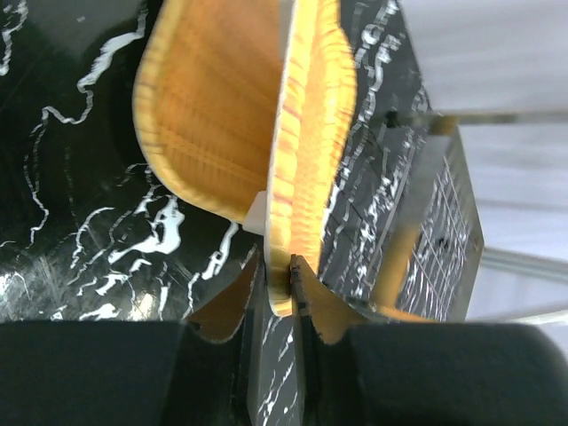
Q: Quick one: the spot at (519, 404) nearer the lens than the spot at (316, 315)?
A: Yes.
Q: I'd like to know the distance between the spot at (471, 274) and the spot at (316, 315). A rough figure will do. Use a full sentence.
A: As the crow flies, the spot at (471, 274) to the spot at (316, 315) is 720 millimetres.
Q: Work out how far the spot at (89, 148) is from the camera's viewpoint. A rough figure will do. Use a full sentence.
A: The scene depth at the spot at (89, 148) is 192 millimetres.
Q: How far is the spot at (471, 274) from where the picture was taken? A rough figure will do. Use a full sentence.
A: The estimated depth of the spot at (471, 274) from the camera is 693 millimetres.
